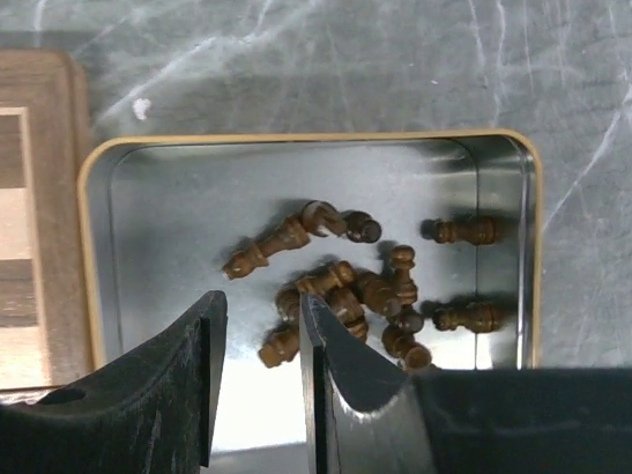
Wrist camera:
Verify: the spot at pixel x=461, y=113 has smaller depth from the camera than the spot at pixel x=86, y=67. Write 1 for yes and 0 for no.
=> 0
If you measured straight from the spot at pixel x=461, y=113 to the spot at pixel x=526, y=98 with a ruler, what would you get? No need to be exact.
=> 4 centimeters.
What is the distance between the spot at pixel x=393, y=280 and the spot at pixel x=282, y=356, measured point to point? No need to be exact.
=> 7 centimeters.
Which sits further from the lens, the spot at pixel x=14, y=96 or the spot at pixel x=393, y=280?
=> The spot at pixel x=393, y=280.
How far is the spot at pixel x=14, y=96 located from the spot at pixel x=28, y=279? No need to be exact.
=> 8 centimeters.
